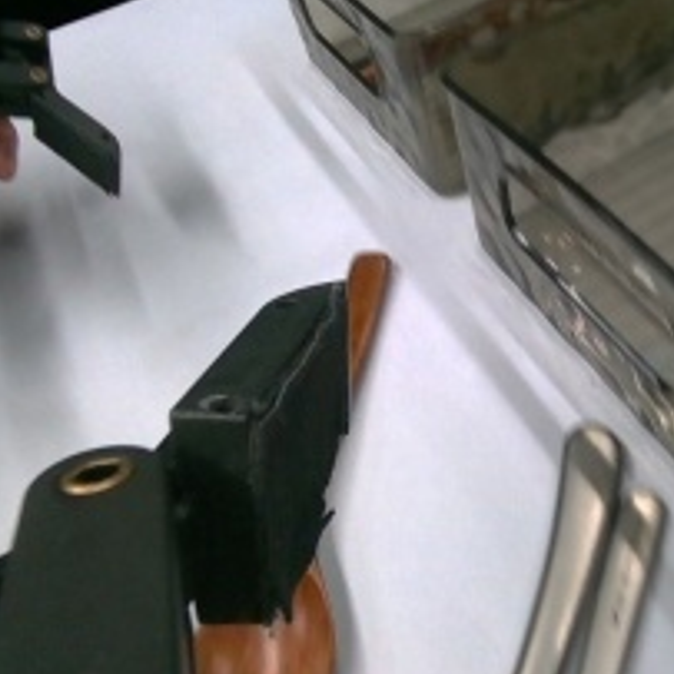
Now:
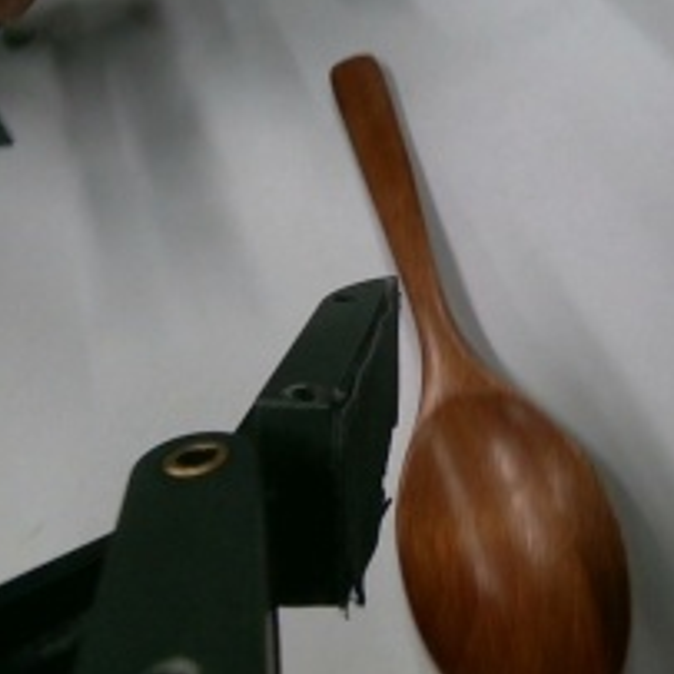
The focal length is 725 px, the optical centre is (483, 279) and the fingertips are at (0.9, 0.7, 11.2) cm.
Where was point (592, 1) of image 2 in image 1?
[369, 243]
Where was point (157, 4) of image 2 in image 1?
[26, 230]
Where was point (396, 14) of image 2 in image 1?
[225, 250]
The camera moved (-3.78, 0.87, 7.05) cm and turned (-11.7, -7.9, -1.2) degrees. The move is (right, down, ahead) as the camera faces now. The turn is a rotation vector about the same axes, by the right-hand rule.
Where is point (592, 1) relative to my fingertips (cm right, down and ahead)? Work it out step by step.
Same point in image 1: (369, 243)
Lens distortion: small
Without the rotation = (369, 243) rotated by (11.7, 7.9, 1.2) degrees = (471, 91)
Shift in x = 471 - 592 = -121 px
Pixels from centre = 471 - 483 = -12 px
Depth = (focal length · move right - pixels from centre · move ahead) / shift = (725 · (-3.78) - (-12) · 7.05) / (-121) = (-2740.5 - (-84.6)) / (-121) = -2655.9 / (-121) = 21.9 cm
Right of the camera = (x - centre x) · depth / focal length = (592 - 483) · 21.9 / 725 = 3.3 cm
Down from the camera = (y - centre y) · depth / focal length = (1 - 279) · 21.9 / 725 = -8.4 cm
Offset = (right, down, depth) - fingertips = (3.3, -8.4, 21.9) - (0.9, 0.7, 11.2) = (2.4, -9.1, 10.7) cm
If I closed now, would that point be between the fingertips? no
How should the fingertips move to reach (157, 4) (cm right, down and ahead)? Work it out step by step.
Same point in image 1: (26, 230)
Lens distortion: small
Without the rotation = (26, 230) rotated by (11.7, 7.9, 1.2) degrees = (145, 78)
Shift in y = 78 - 4 = 74 px
Pixels from centre = 78 - 279 = -201 px
Depth = (focal length · move down - pixels from centre · move ahead) / shift = (725 · 0.87 - (-201) · 7.05) / 74 = (630.75 - (-1417.05)) / 74 = 2047.8 / 74 = 27.7 cm
Right of the camera ≈ -12.6 cm
Down from the camera ≈ -10.6 cm
Offset = (right, down, depth) - fingertips = (-12.6, -10.6, 27.7) - (0.9, 0.7, 11.2) = (-13.5, -11.3, 16.5) cm
If I closed now, would that point be between the fingertips? no
